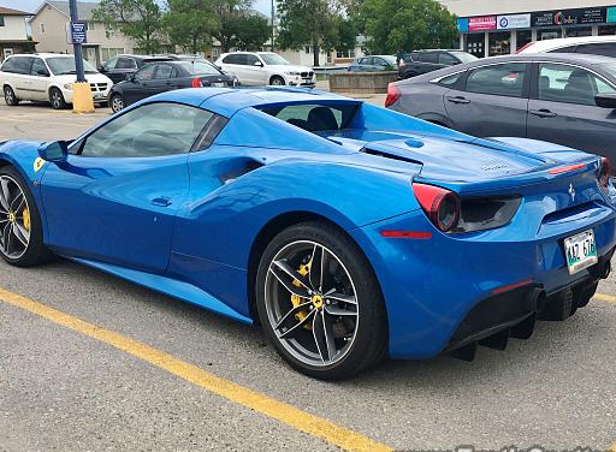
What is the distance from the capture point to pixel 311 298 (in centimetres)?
343

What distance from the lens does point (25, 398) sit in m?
3.31

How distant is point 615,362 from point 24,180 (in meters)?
3.85

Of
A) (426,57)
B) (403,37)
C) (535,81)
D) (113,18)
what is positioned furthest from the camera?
(113,18)

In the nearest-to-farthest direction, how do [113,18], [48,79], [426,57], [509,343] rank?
[509,343], [48,79], [426,57], [113,18]

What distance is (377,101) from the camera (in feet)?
70.3

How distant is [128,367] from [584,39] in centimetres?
772

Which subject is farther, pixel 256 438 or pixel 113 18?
pixel 113 18

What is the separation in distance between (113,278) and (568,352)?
297 cm

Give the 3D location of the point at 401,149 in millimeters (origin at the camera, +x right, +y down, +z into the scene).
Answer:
(480, -394, 3755)

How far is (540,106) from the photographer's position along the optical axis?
7467 millimetres

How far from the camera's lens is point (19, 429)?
3038mm

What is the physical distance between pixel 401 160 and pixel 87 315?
2.12m

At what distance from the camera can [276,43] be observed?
75.4 meters

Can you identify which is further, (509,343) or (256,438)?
(509,343)

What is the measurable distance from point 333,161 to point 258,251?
23.9 inches

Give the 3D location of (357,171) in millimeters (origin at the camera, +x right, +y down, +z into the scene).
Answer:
(226, -248, 3306)

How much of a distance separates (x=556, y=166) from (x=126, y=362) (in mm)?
2354

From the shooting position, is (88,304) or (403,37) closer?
(88,304)

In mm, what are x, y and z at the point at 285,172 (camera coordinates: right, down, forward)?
(-106, -255, 3465)

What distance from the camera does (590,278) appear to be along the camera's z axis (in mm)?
3600

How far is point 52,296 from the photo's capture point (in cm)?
467

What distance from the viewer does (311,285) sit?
11.2 ft
